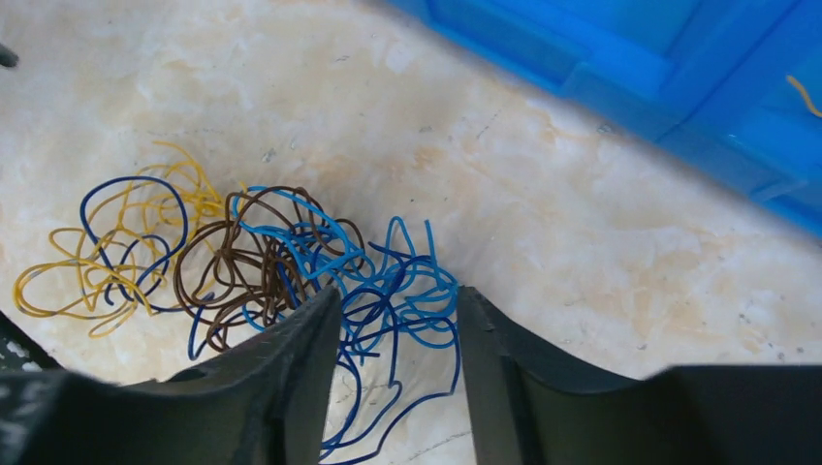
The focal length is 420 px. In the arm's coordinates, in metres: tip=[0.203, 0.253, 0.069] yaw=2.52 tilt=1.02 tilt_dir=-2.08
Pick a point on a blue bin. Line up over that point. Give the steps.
Blue bin: at (678, 65)
Where the gripper would land: (422, 294)
Offset right in the picture ≈ 0.095 m
Offset up in the picture ≈ 0.075 m
Picture right, in the arm's axes = (cos(yaw), sin(yaw)) = (cos(2.52), sin(2.52)) = (-0.813, 0.582)
Picture up, in the arm's axes = (-sin(yaw), cos(yaw)) = (-0.582, -0.813)
Move = offset right × picture right + offset up × picture up = 0.095 × (-0.813, 0.582) + 0.075 × (-0.582, -0.813) = (-0.121, -0.006) m
Target = tip + move = (0.203, 0.253) + (-0.121, -0.006) = (0.082, 0.247) m
Length of the move = √((-0.121)² + (-0.006)²) = 0.121 m
Lined up already (within 0.02 m)? 0.121 ≥ 0.02, so no
